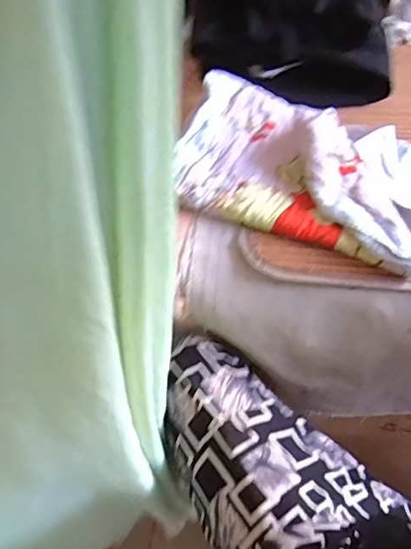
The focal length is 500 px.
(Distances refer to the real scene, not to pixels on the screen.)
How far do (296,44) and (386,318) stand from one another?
37.8 centimetres

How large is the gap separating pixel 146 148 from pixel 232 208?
12.04 inches

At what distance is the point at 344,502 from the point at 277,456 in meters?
0.076

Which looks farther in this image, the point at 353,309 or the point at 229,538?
the point at 353,309

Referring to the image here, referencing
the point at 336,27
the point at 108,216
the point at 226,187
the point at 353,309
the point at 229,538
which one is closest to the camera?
the point at 108,216

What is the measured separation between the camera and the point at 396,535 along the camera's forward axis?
1.063 ft

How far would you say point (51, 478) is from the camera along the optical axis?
1.337 ft

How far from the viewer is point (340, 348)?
0.519 metres

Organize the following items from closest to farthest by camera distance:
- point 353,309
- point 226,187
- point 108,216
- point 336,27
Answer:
point 108,216
point 353,309
point 226,187
point 336,27

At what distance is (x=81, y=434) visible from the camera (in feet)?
1.147

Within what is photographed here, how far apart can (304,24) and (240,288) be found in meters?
0.371

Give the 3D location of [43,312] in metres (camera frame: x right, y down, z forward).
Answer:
(-0.080, 0.019, 0.256)

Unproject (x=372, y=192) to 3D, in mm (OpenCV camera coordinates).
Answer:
(181, -88, 529)

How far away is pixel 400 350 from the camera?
507 mm

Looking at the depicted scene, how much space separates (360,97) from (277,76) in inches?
4.59

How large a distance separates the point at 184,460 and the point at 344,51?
0.525 metres

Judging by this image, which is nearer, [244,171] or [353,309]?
[353,309]

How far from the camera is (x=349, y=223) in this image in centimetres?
51.0

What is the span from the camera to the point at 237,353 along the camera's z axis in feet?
1.821

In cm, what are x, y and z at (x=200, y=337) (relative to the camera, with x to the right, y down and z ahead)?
(-0.4, 6.9, 55.6)

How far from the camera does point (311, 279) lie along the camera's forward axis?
0.506m

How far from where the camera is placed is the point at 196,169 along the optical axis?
57.9 cm

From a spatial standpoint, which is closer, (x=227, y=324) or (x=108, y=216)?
(x=108, y=216)
